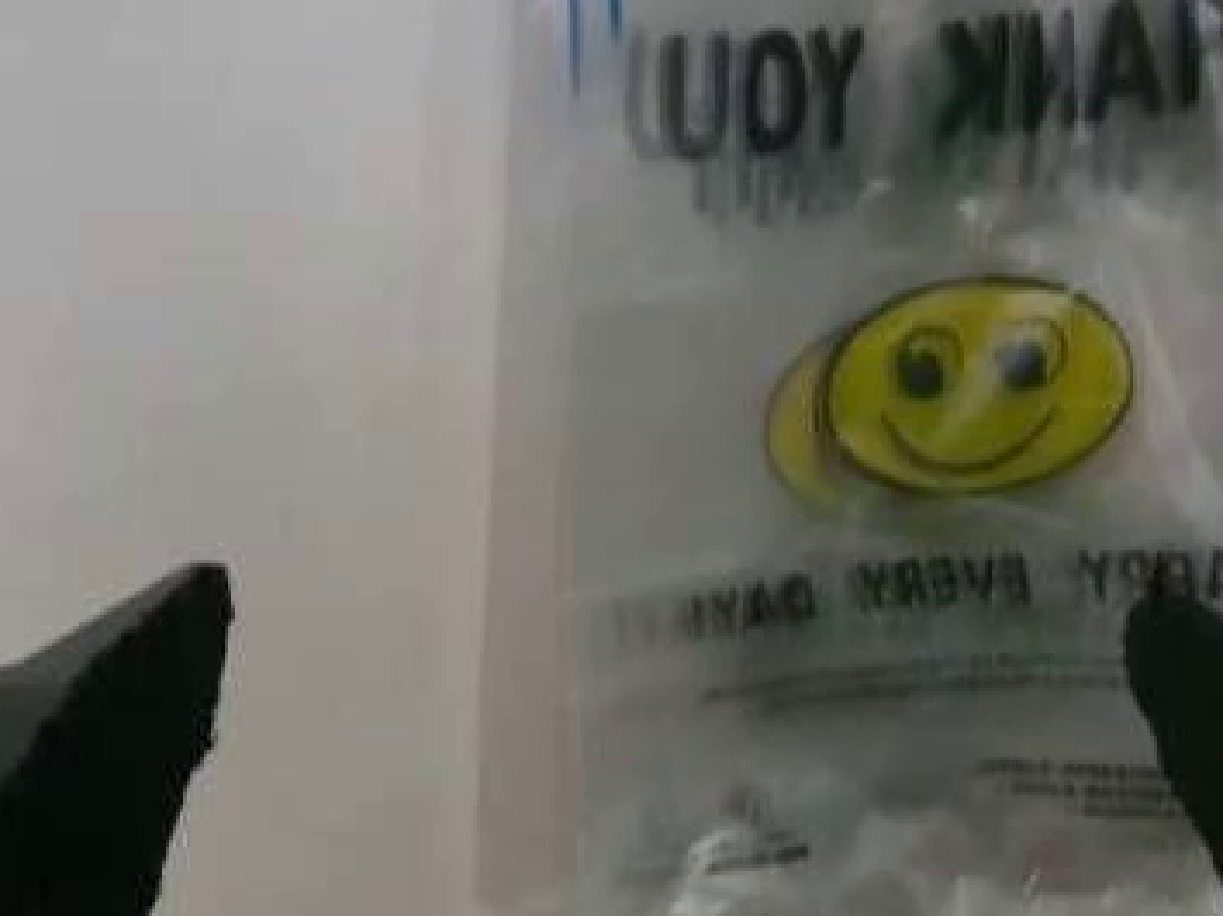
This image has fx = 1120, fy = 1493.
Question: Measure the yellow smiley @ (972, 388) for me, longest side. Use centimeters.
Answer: 13.1 centimeters

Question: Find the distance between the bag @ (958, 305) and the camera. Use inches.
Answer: 16.0 inches

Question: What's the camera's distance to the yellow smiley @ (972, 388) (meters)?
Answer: 0.411 meters

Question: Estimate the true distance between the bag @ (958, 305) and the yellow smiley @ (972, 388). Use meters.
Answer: 0.023 meters

